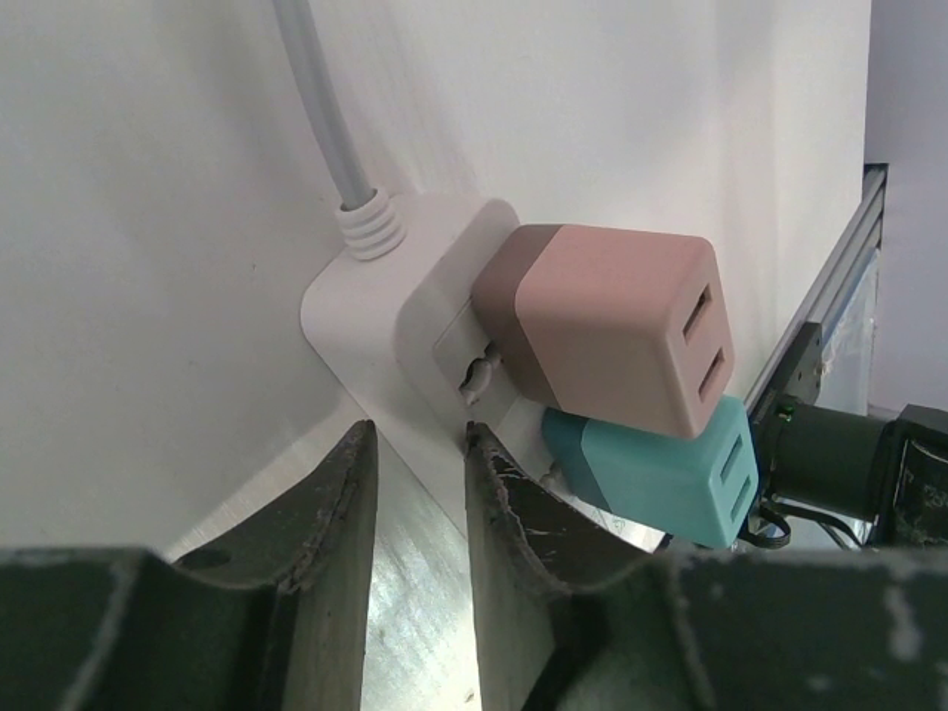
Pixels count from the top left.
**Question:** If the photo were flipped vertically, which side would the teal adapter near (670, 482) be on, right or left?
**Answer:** Right.

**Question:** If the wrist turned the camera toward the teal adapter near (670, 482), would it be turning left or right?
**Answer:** Right.

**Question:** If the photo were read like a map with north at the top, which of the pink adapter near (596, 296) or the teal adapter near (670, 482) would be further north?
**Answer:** The pink adapter.

